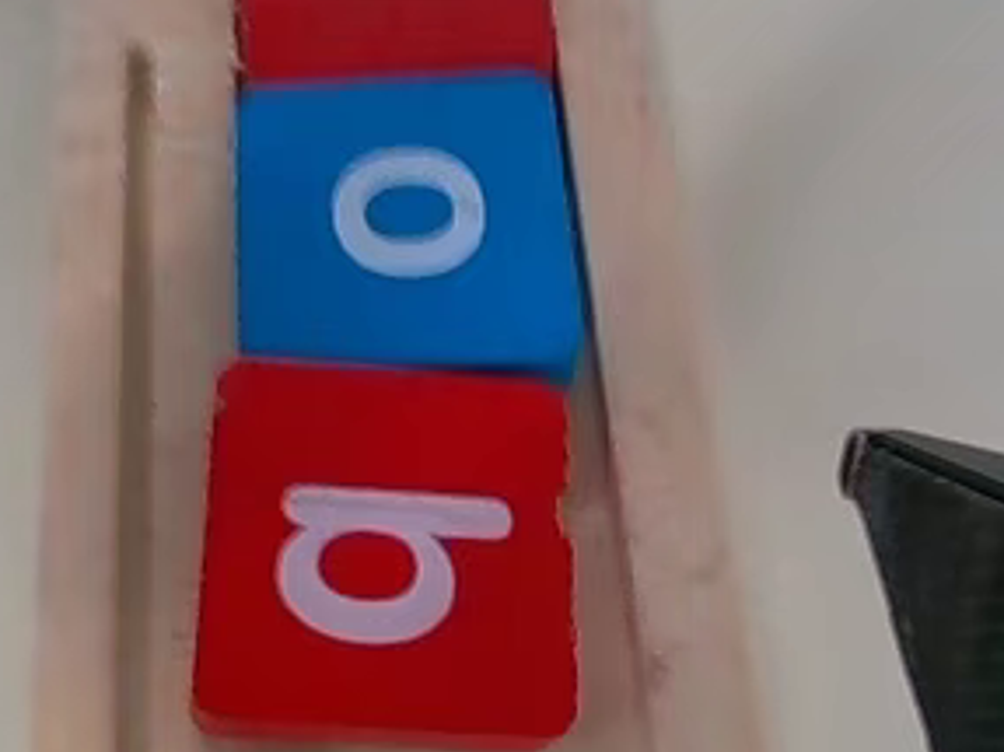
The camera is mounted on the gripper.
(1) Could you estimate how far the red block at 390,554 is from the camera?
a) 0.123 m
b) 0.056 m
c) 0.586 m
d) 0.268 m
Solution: a
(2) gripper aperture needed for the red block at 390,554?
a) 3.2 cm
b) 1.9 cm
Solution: a
